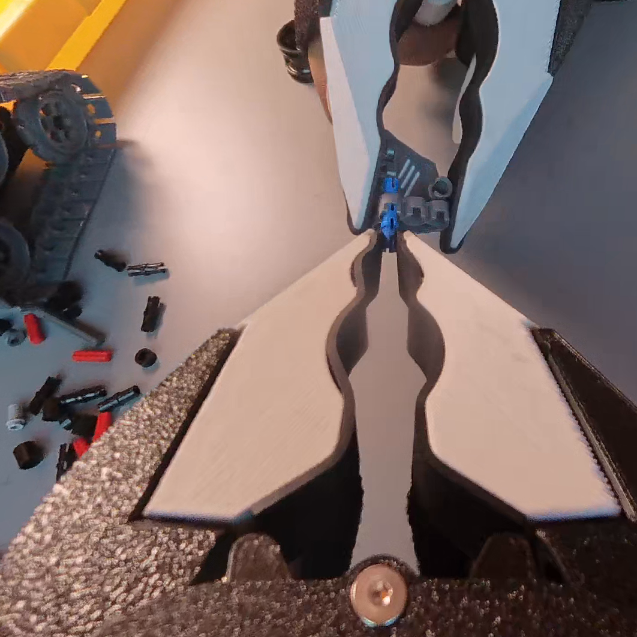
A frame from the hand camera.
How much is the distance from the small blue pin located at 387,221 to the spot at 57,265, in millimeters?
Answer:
182 mm
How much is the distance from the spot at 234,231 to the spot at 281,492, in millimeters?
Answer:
188 mm
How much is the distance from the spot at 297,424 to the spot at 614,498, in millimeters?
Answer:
47 mm
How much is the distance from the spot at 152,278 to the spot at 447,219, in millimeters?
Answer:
151 mm
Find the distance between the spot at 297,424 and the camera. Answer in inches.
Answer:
3.1 in
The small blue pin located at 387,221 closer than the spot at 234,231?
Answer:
yes
